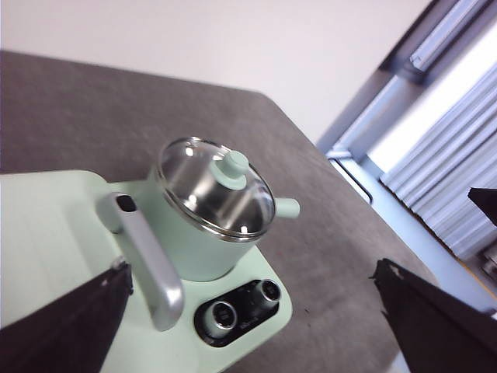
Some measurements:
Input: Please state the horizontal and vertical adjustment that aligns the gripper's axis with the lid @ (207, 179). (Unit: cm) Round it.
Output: Left: 5 cm / down: 6 cm
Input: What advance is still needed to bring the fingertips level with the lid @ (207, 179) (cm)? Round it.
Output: Approximately 27 cm
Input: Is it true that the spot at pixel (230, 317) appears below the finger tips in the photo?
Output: Yes
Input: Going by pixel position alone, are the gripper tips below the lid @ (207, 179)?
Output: Yes
